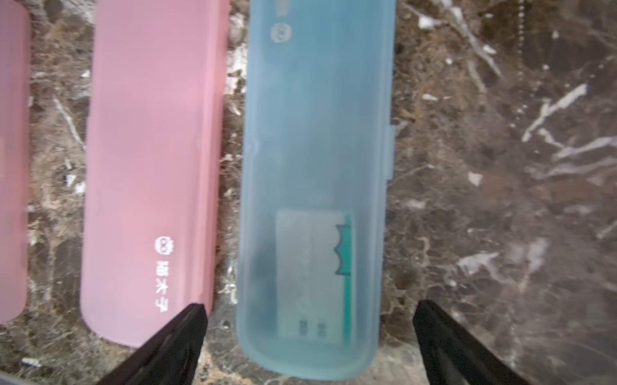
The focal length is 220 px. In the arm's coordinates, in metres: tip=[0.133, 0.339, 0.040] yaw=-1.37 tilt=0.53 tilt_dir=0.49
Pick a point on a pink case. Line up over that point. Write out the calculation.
Pink case: at (153, 150)
Where the gripper would land: (311, 302)
Gap right in the picture ≈ -0.089 m
Gap up in the picture ≈ 0.073 m
Picture right, in the arm's axes = (cos(yaw), sin(yaw)) = (cos(-1.37), sin(-1.37)) = (0.199, -0.980)
Picture up, in the arm's axes = (-sin(yaw), cos(yaw)) = (0.980, 0.199)
Move = gap right × picture right + gap up × picture up = -0.089 × (0.199, -0.980) + 0.073 × (0.980, 0.199) = (0.054, 0.102) m
Target = tip + move = (0.133, 0.339) + (0.054, 0.102) = (0.187, 0.441) m
Length of the move = √(0.054² + 0.102²) = 0.115 m
Lined up already (within 0.02 m)? 0.115 ≥ 0.02, so no
